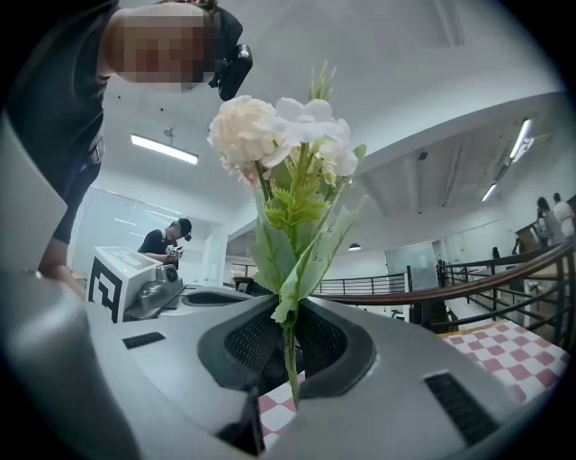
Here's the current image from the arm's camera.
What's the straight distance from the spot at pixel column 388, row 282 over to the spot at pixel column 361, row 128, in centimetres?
624.7 centimetres
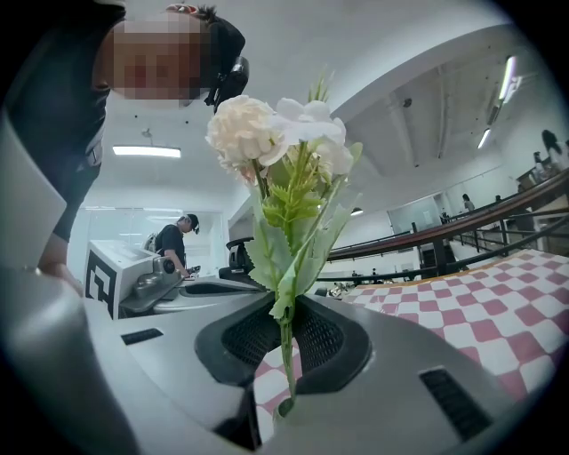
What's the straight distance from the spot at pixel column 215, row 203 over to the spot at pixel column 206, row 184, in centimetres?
56.7 centimetres
